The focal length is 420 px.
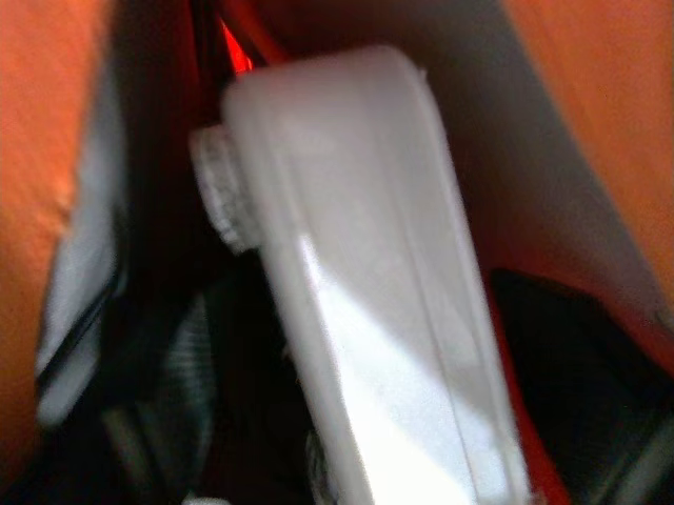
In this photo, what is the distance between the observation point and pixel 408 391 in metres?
0.063

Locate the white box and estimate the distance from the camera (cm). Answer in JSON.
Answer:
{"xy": [369, 284], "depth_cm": 6.1}

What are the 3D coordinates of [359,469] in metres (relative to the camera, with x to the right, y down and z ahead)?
(0.003, 0.033, 0.064)

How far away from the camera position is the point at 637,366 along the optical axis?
0.062 metres

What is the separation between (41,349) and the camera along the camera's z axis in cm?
6.3

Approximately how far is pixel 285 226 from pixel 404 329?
0.077ft

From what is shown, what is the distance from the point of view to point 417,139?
0.198 feet

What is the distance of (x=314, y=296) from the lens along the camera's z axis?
61 mm

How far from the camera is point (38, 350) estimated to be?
6.3 centimetres

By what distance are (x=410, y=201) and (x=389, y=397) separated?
3.0 cm

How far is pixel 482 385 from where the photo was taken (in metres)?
0.063

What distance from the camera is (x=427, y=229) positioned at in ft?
0.200

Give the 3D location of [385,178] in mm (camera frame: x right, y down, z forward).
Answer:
(7, -11, 60)

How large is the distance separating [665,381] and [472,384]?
27mm
